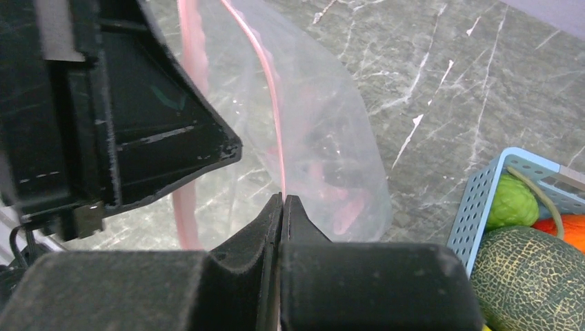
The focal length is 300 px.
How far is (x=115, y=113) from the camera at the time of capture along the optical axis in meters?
0.107

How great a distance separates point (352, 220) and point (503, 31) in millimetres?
418

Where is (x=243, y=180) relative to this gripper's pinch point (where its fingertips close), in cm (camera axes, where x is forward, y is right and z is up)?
(26.4, -6.9, -0.4)

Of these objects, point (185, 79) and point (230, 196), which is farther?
point (230, 196)

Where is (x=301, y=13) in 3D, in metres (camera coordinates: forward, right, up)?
(0.499, 0.005, 0.252)

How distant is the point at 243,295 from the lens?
50mm

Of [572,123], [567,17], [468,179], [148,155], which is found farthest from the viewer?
[567,17]

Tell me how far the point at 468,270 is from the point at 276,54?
15.23 inches

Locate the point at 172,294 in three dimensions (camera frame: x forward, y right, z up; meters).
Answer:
(0.031, -0.013, -0.013)

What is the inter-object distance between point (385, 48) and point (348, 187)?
0.245 meters

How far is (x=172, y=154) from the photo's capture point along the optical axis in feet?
0.427

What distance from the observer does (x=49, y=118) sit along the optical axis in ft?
0.251

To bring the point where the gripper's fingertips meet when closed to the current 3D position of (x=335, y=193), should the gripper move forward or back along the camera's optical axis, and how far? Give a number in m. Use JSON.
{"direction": "forward", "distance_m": 0.241}

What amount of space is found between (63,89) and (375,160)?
37.9 cm

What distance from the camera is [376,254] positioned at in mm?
34

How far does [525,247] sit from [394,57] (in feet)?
1.052

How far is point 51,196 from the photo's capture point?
0.082 m

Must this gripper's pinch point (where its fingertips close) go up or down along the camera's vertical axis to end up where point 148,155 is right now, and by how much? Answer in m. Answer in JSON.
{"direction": "up", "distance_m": 0.022}

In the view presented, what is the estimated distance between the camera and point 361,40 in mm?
485

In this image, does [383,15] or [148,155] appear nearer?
[148,155]

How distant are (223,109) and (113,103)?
0.348m

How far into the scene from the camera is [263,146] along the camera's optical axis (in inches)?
16.89

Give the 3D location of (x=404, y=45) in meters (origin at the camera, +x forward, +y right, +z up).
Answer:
(0.483, 0.173, 0.192)

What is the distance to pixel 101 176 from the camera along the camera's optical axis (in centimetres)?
9.3

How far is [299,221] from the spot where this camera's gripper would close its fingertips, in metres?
0.045

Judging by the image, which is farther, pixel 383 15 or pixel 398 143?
pixel 383 15

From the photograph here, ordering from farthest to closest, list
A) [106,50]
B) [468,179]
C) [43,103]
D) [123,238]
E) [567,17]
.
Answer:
[567,17] → [468,179] → [123,238] → [106,50] → [43,103]
